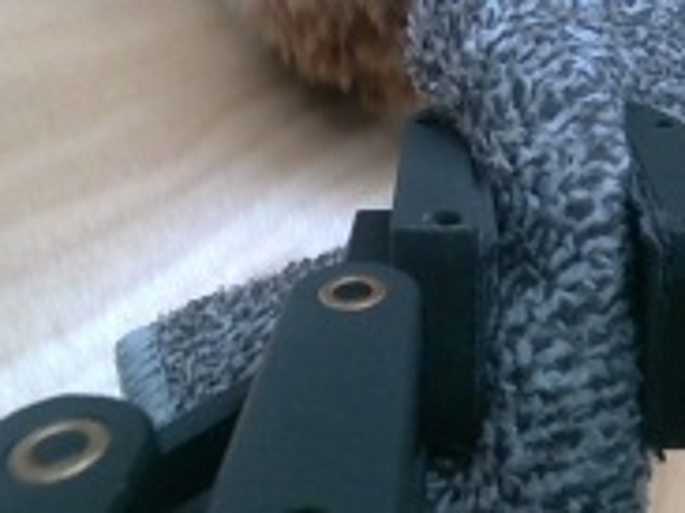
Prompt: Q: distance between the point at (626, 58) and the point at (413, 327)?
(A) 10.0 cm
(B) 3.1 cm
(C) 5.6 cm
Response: C

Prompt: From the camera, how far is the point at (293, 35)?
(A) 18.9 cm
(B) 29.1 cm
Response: A

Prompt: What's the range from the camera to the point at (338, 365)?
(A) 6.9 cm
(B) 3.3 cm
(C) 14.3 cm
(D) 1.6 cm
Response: A

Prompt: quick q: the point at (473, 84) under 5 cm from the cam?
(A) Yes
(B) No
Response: B

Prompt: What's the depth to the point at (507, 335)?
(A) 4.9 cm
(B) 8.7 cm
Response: B

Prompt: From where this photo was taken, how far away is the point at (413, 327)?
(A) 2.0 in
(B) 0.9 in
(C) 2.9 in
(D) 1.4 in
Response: C

